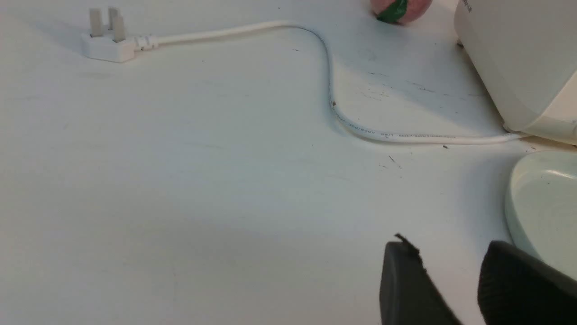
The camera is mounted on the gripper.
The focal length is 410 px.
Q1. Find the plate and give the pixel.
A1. x=541, y=199

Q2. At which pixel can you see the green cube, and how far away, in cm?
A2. green cube not found

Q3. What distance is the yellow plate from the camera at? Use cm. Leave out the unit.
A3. can't see any yellow plate

